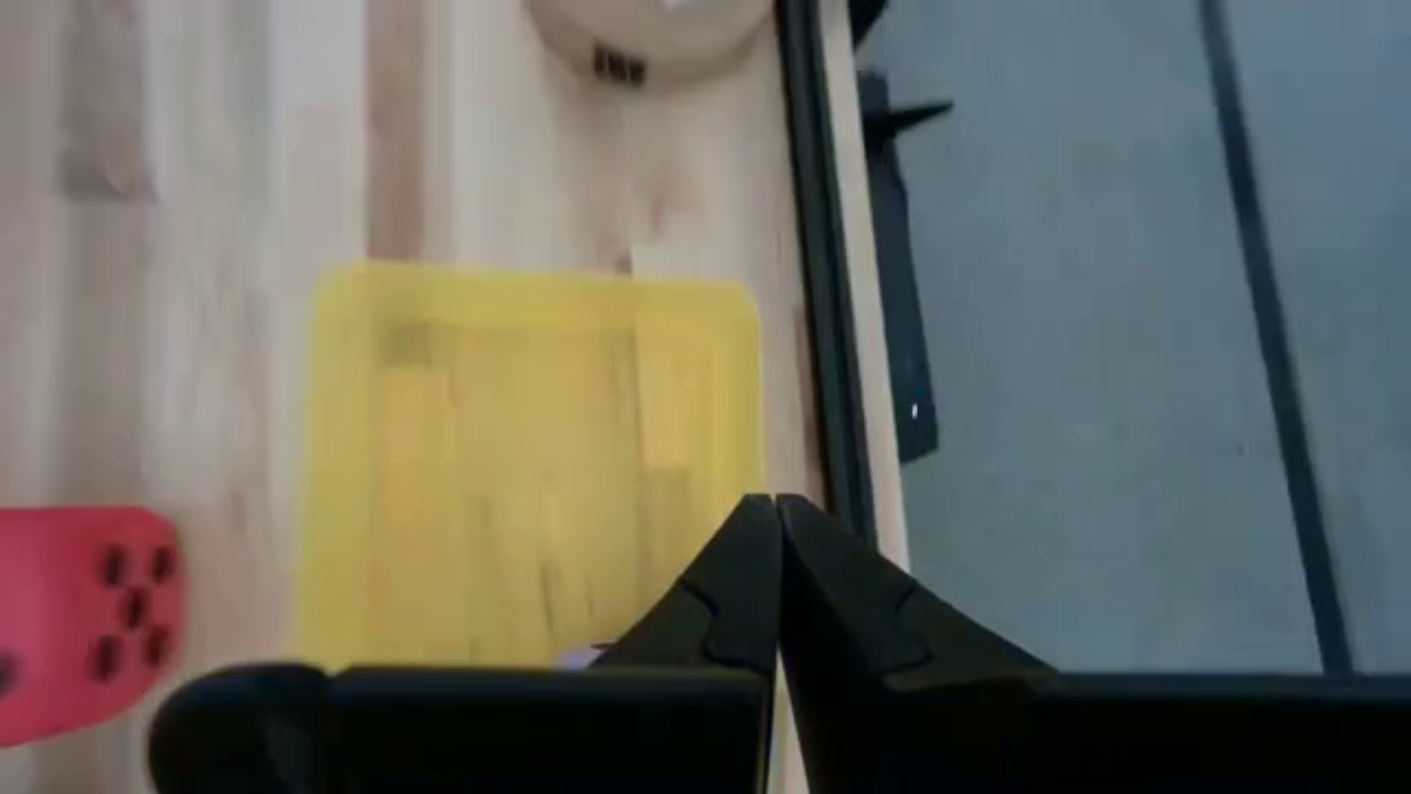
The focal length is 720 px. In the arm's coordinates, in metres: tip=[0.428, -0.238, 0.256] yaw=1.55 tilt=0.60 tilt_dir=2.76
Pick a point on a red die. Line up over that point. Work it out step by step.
Red die: pixel (91, 559)
Spot straight below the gripper: (604, 534)
Gap right in the image ≈ -0.187 m
Gap up in the image ≈ -0.011 m
Image right, in the arm's axes = (cos(yaw), sin(yaw)) = (cos(1.55), sin(1.55)) = (0.021, 1.000)
Image up, in the arm's axes = (-sin(yaw), cos(yaw)) = (-1.000, 0.021)
Move = gap right · image right + gap up · image up = -0.187 · (0.021, 1.000) + (-0.011) · (-1.000, 0.021) = (0.007, -0.187) m
New position = tip + move = (0.428, -0.238) + (0.007, -0.187) = (0.435, -0.425) m
Length of the move = √(0.007² + (-0.187)²) = 0.187 m
Lined up to begin with (within 0.02 m)? 0.187 ≥ 0.02, so no
